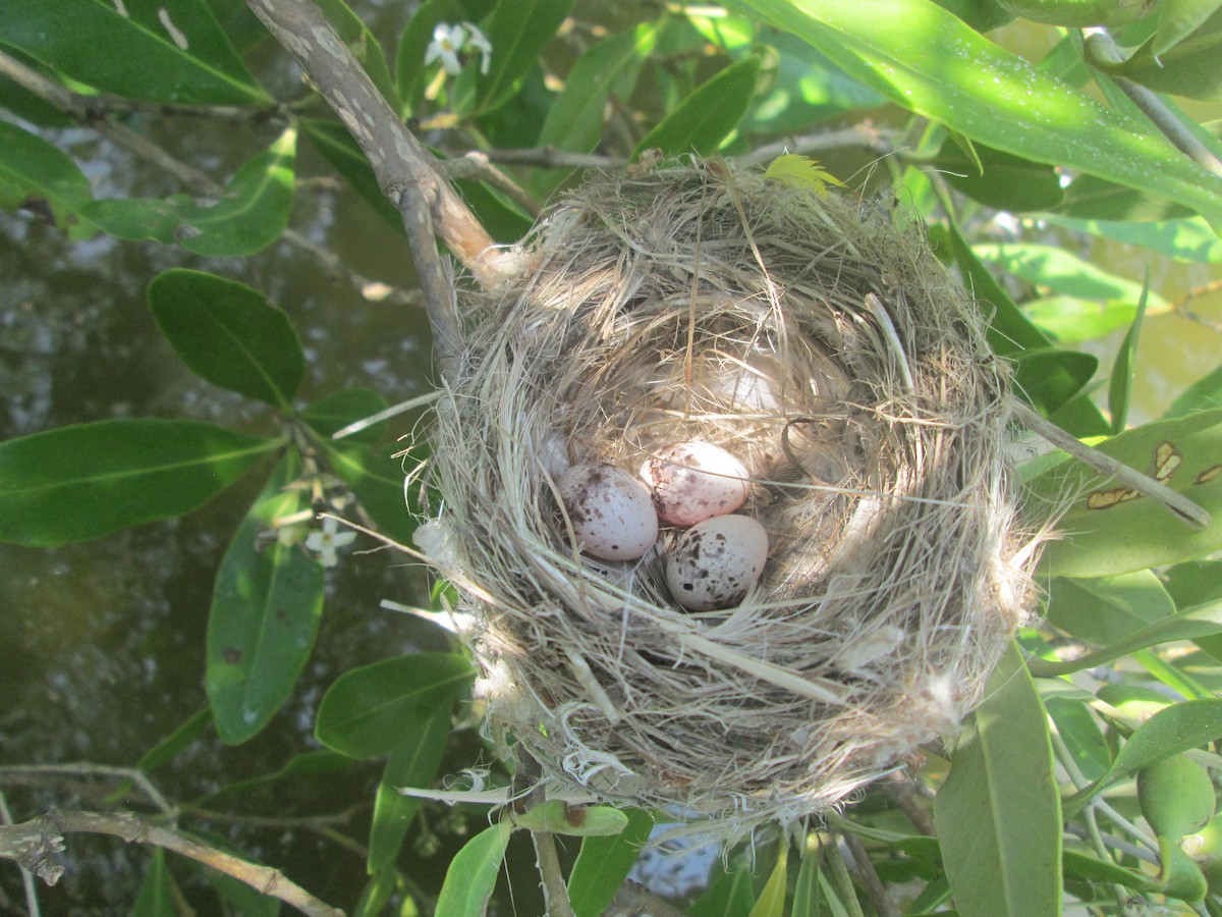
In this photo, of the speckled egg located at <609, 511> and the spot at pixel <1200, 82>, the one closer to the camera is the spot at pixel <1200, 82>.
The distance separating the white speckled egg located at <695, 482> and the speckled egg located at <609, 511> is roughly two centimetres.
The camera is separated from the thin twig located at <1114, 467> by fourteen centimetres.
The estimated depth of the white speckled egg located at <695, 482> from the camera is nineteen centimetres.
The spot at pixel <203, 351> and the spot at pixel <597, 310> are six centimetres apart.
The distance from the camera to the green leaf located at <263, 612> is eighteen centimetres.
